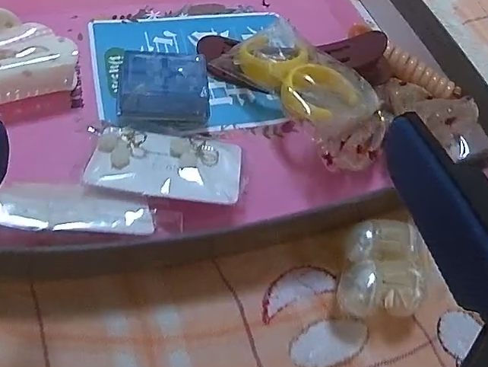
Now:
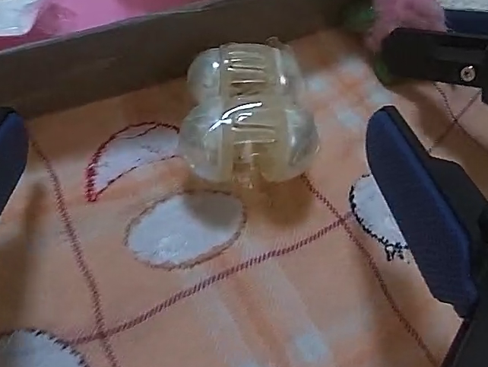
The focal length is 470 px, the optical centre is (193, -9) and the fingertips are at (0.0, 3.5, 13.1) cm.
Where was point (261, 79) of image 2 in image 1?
[400, 248]
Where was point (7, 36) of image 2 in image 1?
[217, 204]
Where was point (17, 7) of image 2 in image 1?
[222, 177]
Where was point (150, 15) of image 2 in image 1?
[333, 203]
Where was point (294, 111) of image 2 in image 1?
[419, 271]
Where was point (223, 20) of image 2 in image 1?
[378, 204]
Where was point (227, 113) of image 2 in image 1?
[376, 273]
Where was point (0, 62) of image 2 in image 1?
[225, 236]
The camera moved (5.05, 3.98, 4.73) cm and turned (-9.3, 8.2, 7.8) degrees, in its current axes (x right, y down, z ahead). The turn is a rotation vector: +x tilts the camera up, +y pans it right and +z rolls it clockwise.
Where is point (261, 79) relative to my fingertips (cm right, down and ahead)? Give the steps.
Match in image 1: (400, 248)
Lens distortion: too large to triangulate
Depth ≈ 13.1 cm
Right of the camera = (x - centre x) × depth / focal length = (261 - 193) × 13.1 / 470 = 1.9 cm
Down from the camera = (y - centre y) × depth / focal length = (79 - (-9)) × 13.1 / 470 = 2.5 cm
From the fingertips = (right, down, depth) - fingertips = (1.9, 2.5, 13.1) - (0.0, 3.5, 13.1) = (1.9, -1.0, 0.0) cm
Between the fingers? yes
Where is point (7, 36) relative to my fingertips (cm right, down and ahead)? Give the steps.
Match in image 1: (217, 204)
Lens distortion: too large to triangulate
Depth ≈ 13.8 cm
Right of the camera ≈ -5.8 cm
Down from the camera ≈ 1.4 cm
From the fingertips = (right, down, depth) - fingertips = (-5.8, 1.4, 13.8) - (0.0, 3.5, 13.1) = (-5.8, -2.1, 0.7) cm
Between the fingers? no
